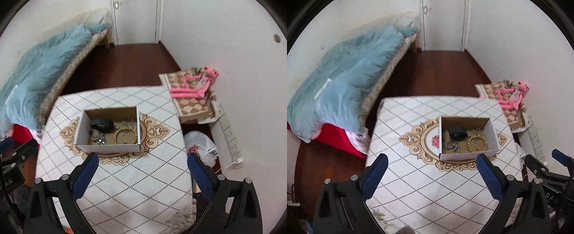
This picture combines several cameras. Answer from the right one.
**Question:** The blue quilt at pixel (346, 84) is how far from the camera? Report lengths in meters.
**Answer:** Around 0.36 m.

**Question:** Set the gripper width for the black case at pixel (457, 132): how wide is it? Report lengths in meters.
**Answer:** Roughly 0.06 m.

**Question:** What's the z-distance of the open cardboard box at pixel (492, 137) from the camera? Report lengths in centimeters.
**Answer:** 32 cm.

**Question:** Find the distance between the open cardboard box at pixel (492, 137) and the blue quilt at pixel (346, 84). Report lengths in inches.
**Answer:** Close to 24 in.

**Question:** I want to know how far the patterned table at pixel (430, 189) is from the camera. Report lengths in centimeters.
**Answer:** 29 cm.

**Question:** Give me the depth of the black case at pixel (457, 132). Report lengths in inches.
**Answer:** I'd estimate 13 in.

